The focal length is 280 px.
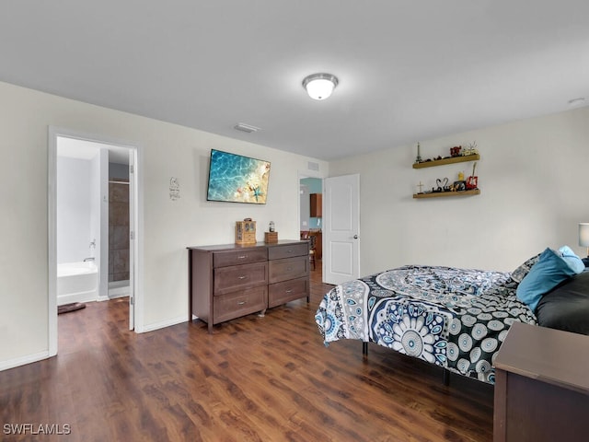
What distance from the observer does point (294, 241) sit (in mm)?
4062

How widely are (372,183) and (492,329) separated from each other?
3.42 m

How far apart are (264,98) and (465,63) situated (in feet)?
5.47

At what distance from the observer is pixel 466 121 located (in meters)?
3.32

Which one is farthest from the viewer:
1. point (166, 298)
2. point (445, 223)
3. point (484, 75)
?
point (445, 223)

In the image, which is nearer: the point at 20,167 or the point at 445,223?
the point at 20,167

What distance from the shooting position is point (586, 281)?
60.8 inches

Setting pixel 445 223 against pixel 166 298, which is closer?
pixel 166 298

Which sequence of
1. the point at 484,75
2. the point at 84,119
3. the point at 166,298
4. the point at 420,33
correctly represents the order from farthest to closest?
the point at 166,298
the point at 84,119
the point at 484,75
the point at 420,33

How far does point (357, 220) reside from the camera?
4930mm

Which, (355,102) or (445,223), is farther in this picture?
(445,223)

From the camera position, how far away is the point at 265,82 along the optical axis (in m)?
2.37

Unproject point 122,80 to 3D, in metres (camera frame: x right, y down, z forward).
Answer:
(-1.41, -1.15, 2.31)

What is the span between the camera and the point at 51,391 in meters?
2.00

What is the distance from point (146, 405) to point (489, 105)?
394cm

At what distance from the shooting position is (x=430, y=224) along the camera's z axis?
413 centimetres

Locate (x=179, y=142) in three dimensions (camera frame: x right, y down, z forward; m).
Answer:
(-1.39, -0.95, 3.40)

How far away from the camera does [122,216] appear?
4945 mm

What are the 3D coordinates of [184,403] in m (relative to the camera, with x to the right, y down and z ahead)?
(-0.73, 1.22, 1.87)

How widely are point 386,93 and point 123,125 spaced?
8.77 ft

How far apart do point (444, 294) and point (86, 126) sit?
11.7 feet

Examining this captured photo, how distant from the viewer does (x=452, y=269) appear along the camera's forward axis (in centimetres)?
308

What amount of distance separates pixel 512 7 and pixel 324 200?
3.99 m
